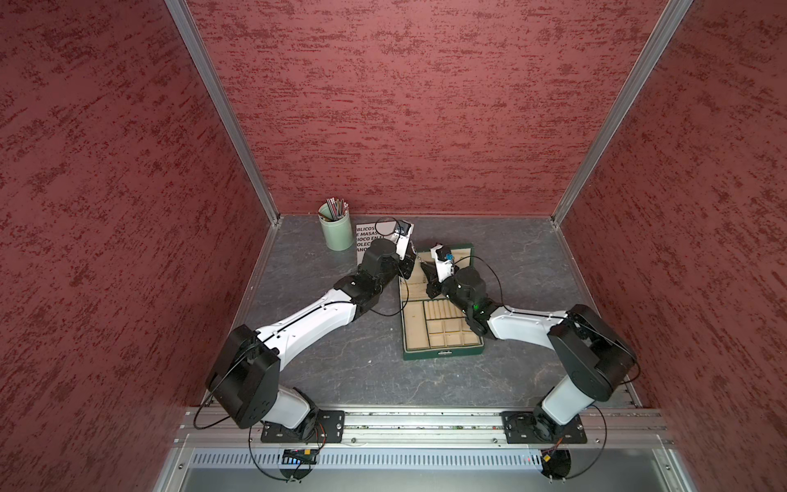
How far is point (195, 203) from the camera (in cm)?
80.9
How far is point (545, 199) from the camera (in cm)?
120.5
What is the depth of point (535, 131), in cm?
97.5
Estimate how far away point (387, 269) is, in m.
0.634
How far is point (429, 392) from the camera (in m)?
0.811
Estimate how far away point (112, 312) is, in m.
0.572
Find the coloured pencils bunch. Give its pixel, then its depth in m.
(337, 208), 1.063 m
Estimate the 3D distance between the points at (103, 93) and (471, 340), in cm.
98.6
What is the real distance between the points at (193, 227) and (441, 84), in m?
0.793
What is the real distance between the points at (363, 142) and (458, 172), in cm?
36.3
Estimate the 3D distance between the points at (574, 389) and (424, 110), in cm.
81.0
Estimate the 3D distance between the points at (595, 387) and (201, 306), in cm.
93.9
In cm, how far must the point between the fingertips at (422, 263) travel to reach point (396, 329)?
22.7
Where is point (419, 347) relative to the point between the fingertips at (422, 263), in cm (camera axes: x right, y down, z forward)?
-1.2, 23.4, -4.2
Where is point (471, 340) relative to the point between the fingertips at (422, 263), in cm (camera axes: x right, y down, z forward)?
13.7, 21.7, -2.5
